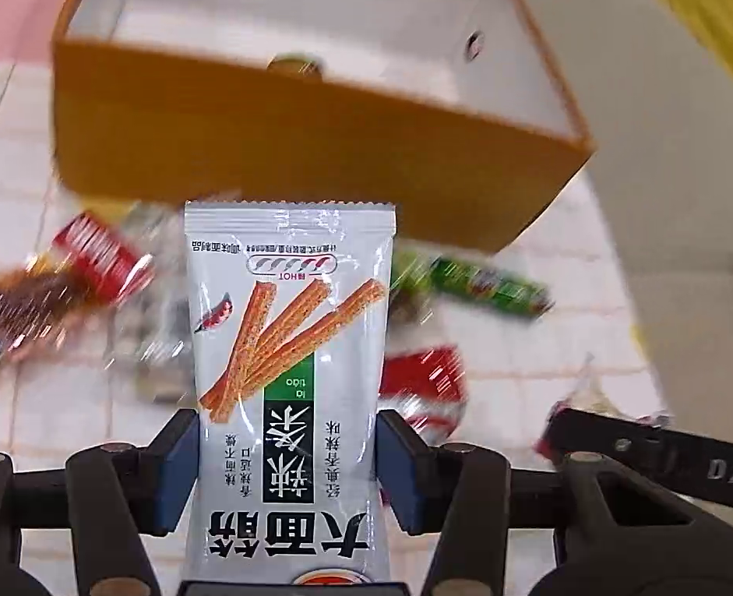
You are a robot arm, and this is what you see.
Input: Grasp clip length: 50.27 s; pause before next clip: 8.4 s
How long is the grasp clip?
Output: 50.27 s
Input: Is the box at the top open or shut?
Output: open
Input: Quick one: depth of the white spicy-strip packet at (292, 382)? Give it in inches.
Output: Approximately 5.8 in.
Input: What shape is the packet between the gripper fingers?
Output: a tall rectangle
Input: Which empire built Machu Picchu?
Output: Machu Picchu was built by the Inca Empire.
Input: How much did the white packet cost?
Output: The photo doesn't show what the white packet cost.
